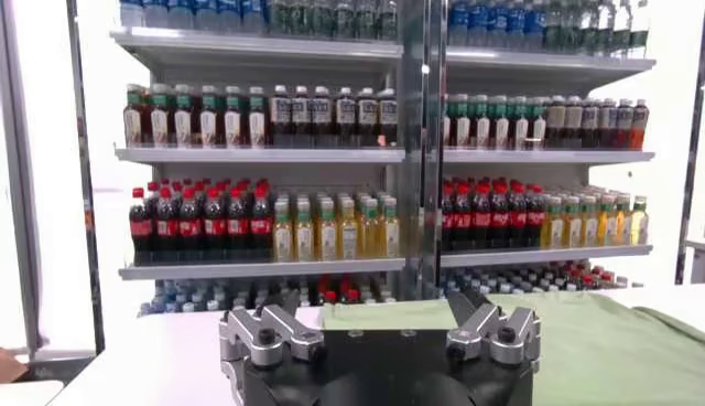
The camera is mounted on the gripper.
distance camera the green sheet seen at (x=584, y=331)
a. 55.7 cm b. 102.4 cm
a

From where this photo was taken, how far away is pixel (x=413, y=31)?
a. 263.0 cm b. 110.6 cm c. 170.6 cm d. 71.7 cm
b

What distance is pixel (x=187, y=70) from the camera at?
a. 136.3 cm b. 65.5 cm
a

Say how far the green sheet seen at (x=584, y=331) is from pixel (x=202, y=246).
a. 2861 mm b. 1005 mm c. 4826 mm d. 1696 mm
b

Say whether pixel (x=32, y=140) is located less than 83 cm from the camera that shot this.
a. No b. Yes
a

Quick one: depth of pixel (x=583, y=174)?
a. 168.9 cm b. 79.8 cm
a

